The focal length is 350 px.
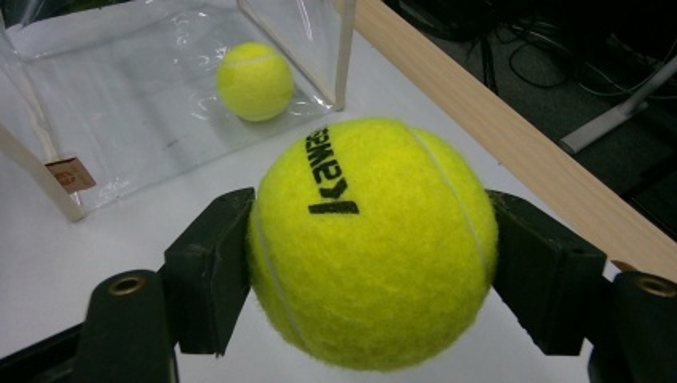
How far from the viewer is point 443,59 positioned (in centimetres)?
44.0

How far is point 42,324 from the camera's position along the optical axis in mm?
222

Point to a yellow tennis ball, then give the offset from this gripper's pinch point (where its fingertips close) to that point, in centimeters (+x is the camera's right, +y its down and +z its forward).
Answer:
(371, 240), offset (-0.2, 0.3, -4.3)

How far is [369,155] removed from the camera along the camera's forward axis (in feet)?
0.25

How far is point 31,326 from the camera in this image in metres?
0.22

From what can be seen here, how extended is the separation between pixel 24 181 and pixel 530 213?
352mm

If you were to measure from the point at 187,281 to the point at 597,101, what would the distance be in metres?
1.75

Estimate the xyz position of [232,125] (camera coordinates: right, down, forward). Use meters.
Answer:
(-0.099, -0.061, 0.325)

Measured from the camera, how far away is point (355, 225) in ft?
0.23

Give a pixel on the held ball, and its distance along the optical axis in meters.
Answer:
[257, 82], 0.281 meters

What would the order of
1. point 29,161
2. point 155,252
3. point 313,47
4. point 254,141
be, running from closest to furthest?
point 29,161 → point 155,252 → point 254,141 → point 313,47

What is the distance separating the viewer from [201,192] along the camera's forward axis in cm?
28.4

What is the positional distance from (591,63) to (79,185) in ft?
6.20

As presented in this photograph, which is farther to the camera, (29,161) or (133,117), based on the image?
(133,117)

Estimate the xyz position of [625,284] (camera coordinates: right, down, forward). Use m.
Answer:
(0.052, 0.017, 0.062)

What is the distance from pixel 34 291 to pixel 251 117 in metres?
0.20

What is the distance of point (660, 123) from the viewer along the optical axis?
51.71 inches

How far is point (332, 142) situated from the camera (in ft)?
0.27

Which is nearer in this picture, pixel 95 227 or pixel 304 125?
pixel 95 227
